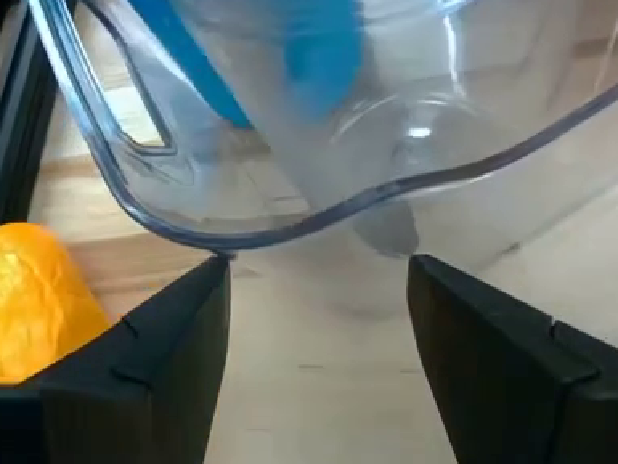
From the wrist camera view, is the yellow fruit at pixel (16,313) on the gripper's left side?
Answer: Yep.
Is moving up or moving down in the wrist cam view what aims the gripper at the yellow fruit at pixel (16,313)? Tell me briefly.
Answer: It's down.
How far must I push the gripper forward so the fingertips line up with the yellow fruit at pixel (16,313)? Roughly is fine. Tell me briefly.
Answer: 0.06 meters or so.
